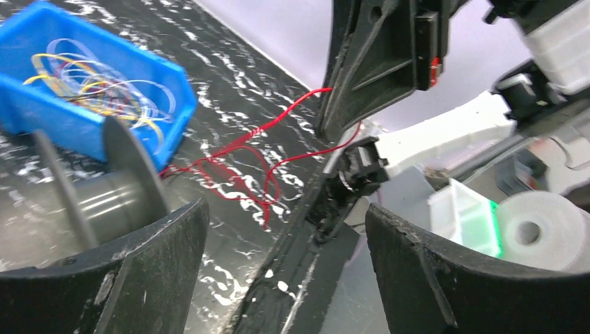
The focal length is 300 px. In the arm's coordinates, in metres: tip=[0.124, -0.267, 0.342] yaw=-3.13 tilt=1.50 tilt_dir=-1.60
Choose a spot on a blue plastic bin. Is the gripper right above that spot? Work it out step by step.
Blue plastic bin: pixel (33, 110)
Spot straight below the gripper: (172, 313)
Gap right in the picture ~ -0.223 m
Gap up in the picture ~ 0.200 m
Picture right, in the arm's axes = (cos(yaw), sin(yaw)) = (cos(-3.13), sin(-3.13)) = (-1.000, -0.012)
Picture up, in the arm's axes = (-sin(yaw), cos(yaw)) = (0.012, -1.000)
Move = gap right * picture right + gap up * picture up = -0.223 * (-1.000, -0.012) + 0.200 * (0.012, -1.000) = (0.225, -0.197) m
Target = tip + move = (0.124, -0.267) + (0.225, -0.197) = (0.349, -0.464) m
Length of the move = sqrt(0.225**2 + (-0.197)**2) = 0.299 m
Lined up (within 0.02 m)? 0.299 >= 0.02, so no
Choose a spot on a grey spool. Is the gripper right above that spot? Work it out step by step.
Grey spool: pixel (113, 202)
Spot straight below the gripper: (172, 313)
Gap right in the picture ~ -0.094 m
Gap up in the picture ~ 0.072 m
Picture right, in the arm's axes = (cos(yaw), sin(yaw)) = (cos(-3.13), sin(-3.13)) = (-1.000, -0.012)
Picture up, in the arm's axes = (-sin(yaw), cos(yaw)) = (0.012, -1.000)
Move = gap right * picture right + gap up * picture up = -0.094 * (-1.000, -0.012) + 0.072 * (0.012, -1.000) = (0.095, -0.071) m
Target = tip + move = (0.124, -0.267) + (0.095, -0.071) = (0.219, -0.338) m
Length of the move = sqrt(0.095**2 + (-0.071)**2) = 0.119 m
Lined up (within 0.02 m)? 0.119 >= 0.02, so no
